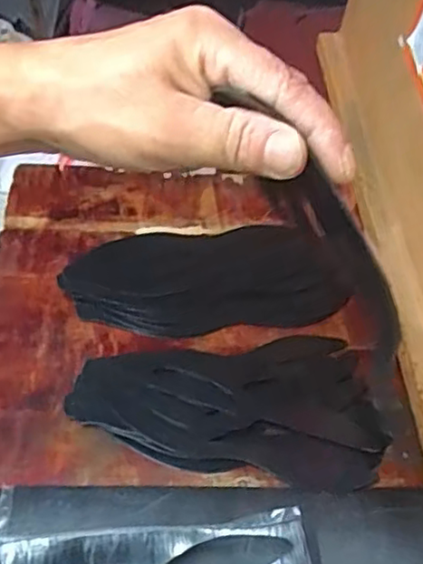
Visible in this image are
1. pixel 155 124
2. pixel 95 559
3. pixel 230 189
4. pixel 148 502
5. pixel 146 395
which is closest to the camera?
pixel 155 124

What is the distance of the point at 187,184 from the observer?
85.7 cm

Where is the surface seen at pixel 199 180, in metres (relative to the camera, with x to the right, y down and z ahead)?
(-0.017, -0.132, 0.866)

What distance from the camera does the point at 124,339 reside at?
0.684 metres

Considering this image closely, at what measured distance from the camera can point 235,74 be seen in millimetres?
274

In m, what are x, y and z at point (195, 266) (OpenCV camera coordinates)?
(-0.019, -0.016, 0.732)

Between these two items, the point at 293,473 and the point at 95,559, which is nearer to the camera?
the point at 95,559

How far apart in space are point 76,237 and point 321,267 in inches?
11.58

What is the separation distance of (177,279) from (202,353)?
0.097 m

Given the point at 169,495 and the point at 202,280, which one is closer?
the point at 169,495

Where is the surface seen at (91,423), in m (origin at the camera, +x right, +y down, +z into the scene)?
(-0.115, 0.135, 0.595)

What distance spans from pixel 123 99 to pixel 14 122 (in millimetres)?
55

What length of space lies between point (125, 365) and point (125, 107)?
39.4 centimetres

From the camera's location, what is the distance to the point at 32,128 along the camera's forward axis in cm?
29.6

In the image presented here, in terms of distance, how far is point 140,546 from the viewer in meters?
0.505

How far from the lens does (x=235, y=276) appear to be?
28.59 inches

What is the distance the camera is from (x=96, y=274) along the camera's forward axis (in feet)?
2.306

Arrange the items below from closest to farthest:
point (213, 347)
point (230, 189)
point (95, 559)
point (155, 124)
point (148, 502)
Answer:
point (155, 124)
point (95, 559)
point (148, 502)
point (213, 347)
point (230, 189)

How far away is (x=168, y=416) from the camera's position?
60.5 cm

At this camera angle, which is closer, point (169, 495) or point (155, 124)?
point (155, 124)

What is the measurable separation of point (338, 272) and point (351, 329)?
7.3cm

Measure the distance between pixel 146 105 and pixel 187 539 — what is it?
1.202 ft

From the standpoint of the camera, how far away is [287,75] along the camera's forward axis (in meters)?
0.274
